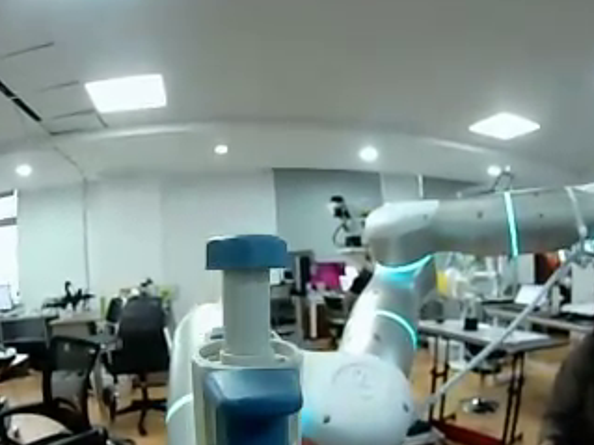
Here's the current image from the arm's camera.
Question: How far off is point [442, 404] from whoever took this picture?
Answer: ~253.5 cm

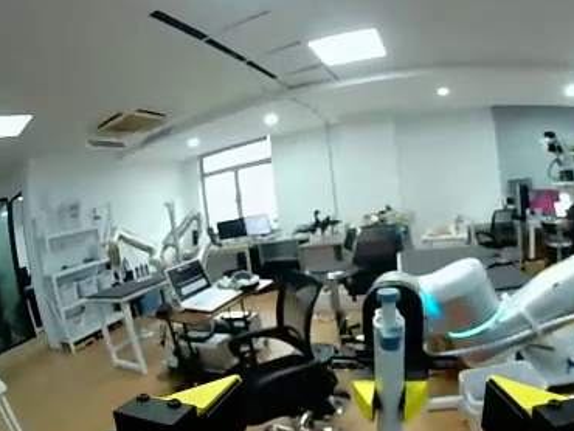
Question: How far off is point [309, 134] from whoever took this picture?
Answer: ~533.5 cm

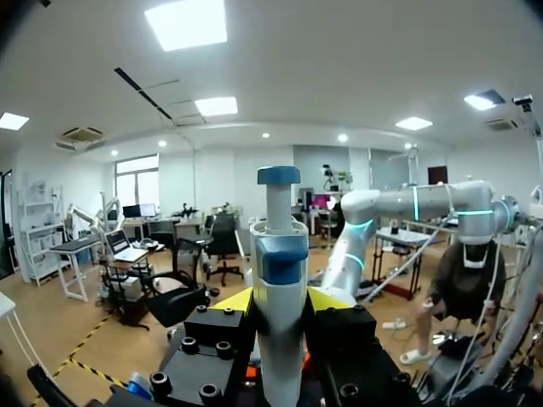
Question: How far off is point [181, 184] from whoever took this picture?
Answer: ~478.0 cm

